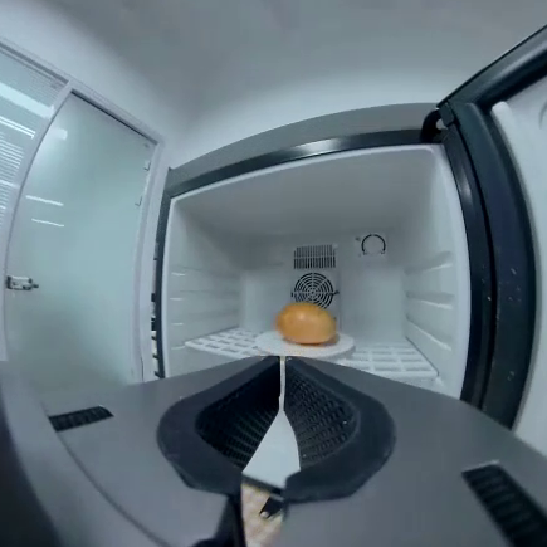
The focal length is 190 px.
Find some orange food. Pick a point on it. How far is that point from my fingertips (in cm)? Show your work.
Where the fingertips would meet: at (270, 356), depth ≈ 10.7 cm
Orange food: at (303, 322), depth ≈ 27.6 cm
Forward = object depth - fingertip depth = 27.6 - 10.7 = 16.9 cm
Right of the fingertips ≈ 3.9 cm
Down from the fingertips ≈ 3.0 cm
Total distance = √(forward² + right² + down²) = √(16.9² + 3.9² + 3.0²) = 17.6 cm
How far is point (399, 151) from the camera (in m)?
0.16
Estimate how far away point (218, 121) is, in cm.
143.4
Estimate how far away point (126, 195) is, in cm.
127.5
